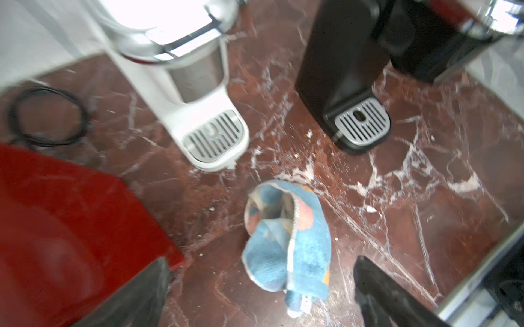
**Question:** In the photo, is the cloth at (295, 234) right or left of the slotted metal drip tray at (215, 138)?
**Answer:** Right

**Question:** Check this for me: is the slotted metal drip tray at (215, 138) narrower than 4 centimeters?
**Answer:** No

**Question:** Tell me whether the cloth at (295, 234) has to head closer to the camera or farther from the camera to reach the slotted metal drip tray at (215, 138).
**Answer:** Farther

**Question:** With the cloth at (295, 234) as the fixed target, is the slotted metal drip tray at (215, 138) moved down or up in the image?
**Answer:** Down

